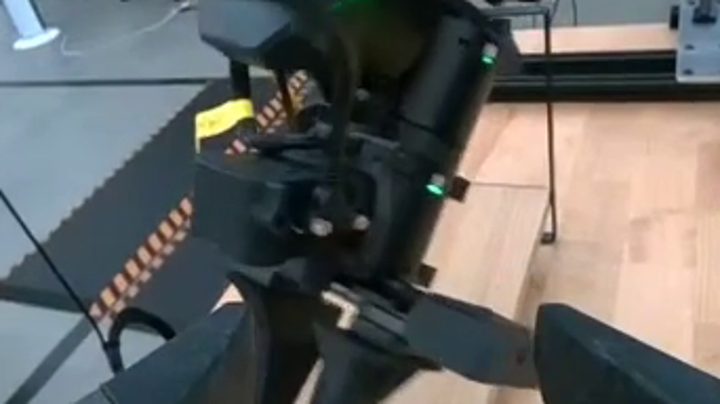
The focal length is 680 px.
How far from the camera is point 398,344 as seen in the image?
245 millimetres

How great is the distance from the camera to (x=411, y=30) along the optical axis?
0.250 meters

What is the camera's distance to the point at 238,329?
93 millimetres

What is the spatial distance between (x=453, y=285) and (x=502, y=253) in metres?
0.041

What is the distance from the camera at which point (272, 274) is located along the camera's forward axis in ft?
0.928

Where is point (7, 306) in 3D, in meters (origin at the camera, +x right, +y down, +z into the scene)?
(-1.072, 0.316, 2.006)

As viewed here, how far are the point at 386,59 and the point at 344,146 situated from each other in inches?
1.47

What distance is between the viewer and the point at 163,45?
363.2 cm

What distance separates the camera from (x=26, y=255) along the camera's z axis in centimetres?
221.8

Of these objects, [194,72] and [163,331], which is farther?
[194,72]

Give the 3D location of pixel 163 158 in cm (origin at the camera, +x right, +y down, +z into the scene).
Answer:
(-74.4, -16.2, 254.3)

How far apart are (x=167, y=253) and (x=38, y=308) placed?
16.04 inches

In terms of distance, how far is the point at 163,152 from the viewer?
259.3cm

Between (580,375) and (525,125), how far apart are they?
59.4 centimetres

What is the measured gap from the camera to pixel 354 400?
273 mm

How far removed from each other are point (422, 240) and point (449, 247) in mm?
204

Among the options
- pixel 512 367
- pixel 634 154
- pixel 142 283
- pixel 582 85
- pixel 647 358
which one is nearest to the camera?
pixel 647 358

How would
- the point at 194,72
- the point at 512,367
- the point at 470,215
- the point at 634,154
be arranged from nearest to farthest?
1. the point at 512,367
2. the point at 470,215
3. the point at 634,154
4. the point at 194,72

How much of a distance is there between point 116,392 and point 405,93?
21.0cm

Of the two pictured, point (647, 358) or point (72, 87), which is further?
point (72, 87)

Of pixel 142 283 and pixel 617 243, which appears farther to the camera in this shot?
pixel 142 283

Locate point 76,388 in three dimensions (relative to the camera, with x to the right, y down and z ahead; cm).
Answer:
(-70.8, 46.6, 165.6)

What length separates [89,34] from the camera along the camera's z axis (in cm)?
403.6
